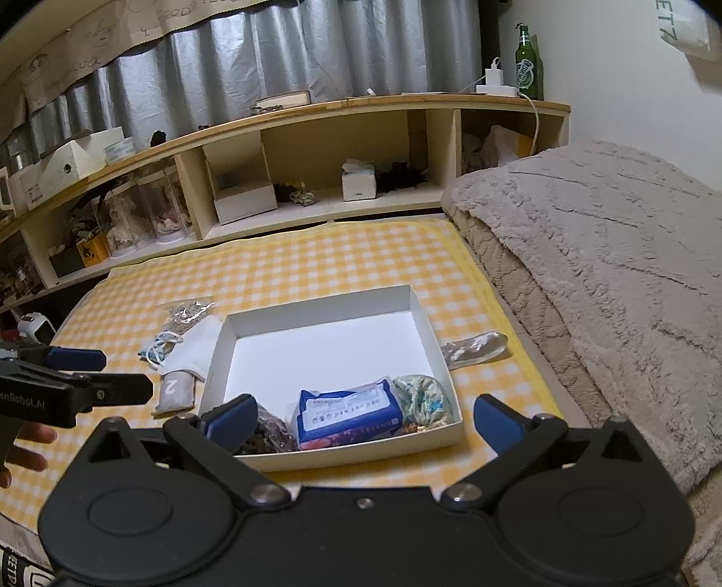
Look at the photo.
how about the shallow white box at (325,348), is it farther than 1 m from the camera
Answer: Nope
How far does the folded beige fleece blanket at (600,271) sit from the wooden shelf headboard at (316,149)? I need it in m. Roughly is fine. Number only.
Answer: 0.86
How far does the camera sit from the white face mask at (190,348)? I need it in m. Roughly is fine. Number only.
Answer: 0.52
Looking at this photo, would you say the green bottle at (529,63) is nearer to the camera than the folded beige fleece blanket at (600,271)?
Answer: Nope
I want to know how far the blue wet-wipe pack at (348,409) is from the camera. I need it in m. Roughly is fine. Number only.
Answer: 0.36
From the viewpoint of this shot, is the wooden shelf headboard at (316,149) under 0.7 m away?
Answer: Nope
